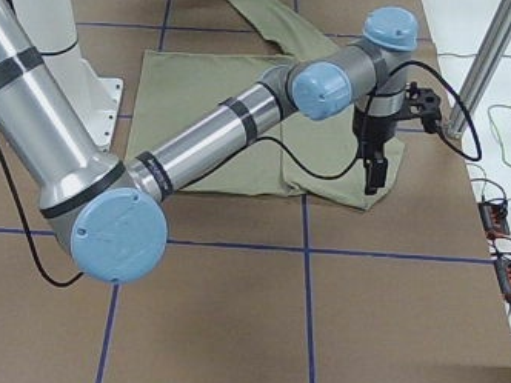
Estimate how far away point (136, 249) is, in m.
0.674
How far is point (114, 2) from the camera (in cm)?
179.0
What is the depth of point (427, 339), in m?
1.116
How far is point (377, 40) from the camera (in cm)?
79.7
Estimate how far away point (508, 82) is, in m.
1.732
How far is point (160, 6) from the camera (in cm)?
177.8
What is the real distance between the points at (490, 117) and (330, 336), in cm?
96.2
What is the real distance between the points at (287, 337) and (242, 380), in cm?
12.9
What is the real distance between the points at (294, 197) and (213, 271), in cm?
27.9
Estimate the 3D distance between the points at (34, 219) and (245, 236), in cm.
47.8
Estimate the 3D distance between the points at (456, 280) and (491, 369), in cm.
20.2
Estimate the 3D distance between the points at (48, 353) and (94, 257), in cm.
50.7
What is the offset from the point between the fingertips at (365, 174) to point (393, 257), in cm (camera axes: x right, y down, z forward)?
10.6, 15.5, 16.1
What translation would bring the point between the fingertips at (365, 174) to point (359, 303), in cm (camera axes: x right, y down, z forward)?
1.5, 24.9, 9.4
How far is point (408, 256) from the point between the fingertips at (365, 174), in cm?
26.8
